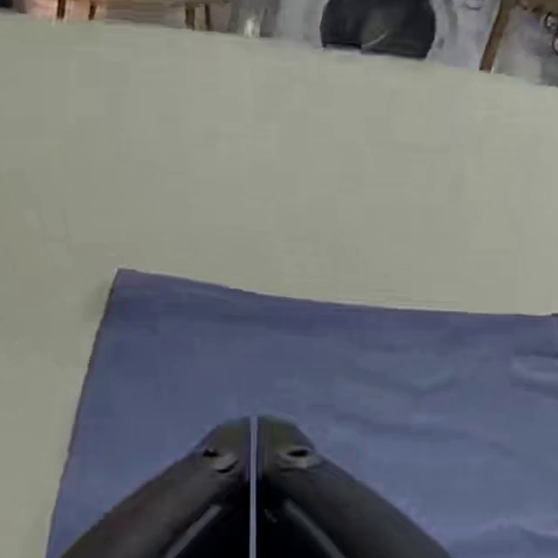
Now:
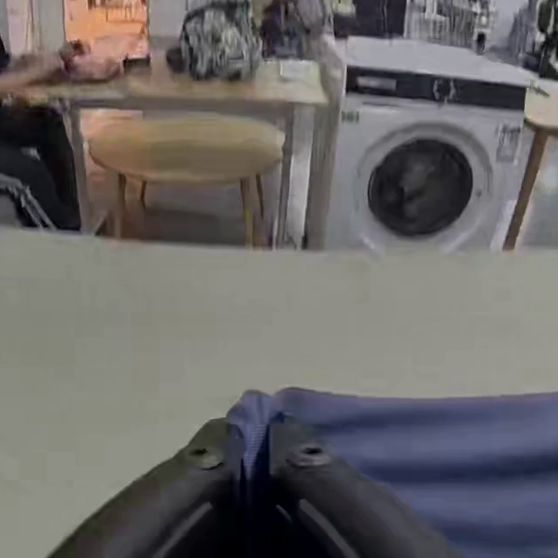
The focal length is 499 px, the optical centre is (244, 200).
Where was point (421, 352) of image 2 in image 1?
[370, 124]
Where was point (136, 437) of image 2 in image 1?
[0, 160]
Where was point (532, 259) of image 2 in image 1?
[494, 82]
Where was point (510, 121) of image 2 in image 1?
out of view
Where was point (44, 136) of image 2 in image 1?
out of view
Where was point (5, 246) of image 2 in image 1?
out of view
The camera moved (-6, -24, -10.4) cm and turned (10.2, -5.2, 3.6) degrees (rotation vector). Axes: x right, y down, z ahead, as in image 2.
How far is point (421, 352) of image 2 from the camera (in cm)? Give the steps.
Match in image 1: (370, 124)
Lens distortion: too large to triangulate
Estimated depth: about 73.5 cm
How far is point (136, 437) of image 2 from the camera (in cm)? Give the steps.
Match in image 1: (0, 160)
Lens distortion: too large to triangulate
Estimated depth: about 57.1 cm
